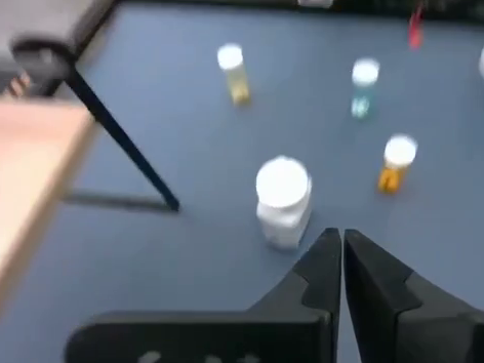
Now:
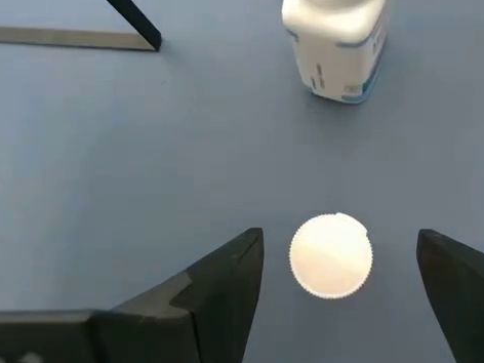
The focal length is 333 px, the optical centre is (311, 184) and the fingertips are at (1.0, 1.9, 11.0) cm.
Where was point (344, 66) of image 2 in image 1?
[288, 236]
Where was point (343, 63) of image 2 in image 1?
[287, 235]
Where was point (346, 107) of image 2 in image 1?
[290, 252]
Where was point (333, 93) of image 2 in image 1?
[283, 247]
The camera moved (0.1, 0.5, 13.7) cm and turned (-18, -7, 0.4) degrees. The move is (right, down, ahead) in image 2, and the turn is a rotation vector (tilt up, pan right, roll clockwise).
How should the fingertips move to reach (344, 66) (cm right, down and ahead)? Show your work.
In image 1: (288, 236)
Lens distortion: small
With the camera's turn undone = (288, 236) rotated by (18, 7, -0.4) degrees = (329, 130)
Shift in y = 130 - 66 = 64 px
Pixels from centre = 130 - 184 = -54 px
Depth = (focal length × move down - pixels from centre × move ahead) / shift = (333 × 0.5 - (-54) × 13.7) / 64 = (166.5 - (-739.8)) / 64 = 906.3 / 64 = 14.2 cm
Right of the camera = (x - centre x) × depth / focal length = (344 - 311) × 14.2 / 333 = 1.4 cm
Down from the camera = (y - centre y) × depth / focal length = (66 - 184) × 14.2 / 333 = -5.0 cm
From the fingertips = (right, down, depth) - fingertips = (1.4, -5.0, 14.2) - (1.0, 1.9, 11.0) = (0.4, -6.9, 3.2) cm
Between the fingers? no
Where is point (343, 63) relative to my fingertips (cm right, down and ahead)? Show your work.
In image 1: (287, 235)
Lens distortion: small
With the camera's turn undone = (287, 235) rotated by (18, 7, -0.4) degrees = (328, 129)
Shift in y = 129 - 63 = 66 px
Pixels from centre = 129 - 184 = -55 px
Depth = (focal length × move down - pixels from centre × move ahead) / shift = (333 × 0.5 - (-55) × 13.7) / 66 = (166.5 - (-753.5)) / 66 = 920 / 66 = 13.9 cm
Right of the camera = (x - centre x) × depth / focal length = (343 - 311) × 13.9 / 333 = 1.3 cm
Down from the camera = (y - centre y) × depth / focal length = (63 - 184) × 13.9 / 333 = -5.1 cm
From the fingertips = (right, down, depth) - fingertips = (1.3, -5.1, 13.9) - (1.0, 1.9, 11.0) = (0.3, -7.0, 2.9) cm
Between the fingers? no
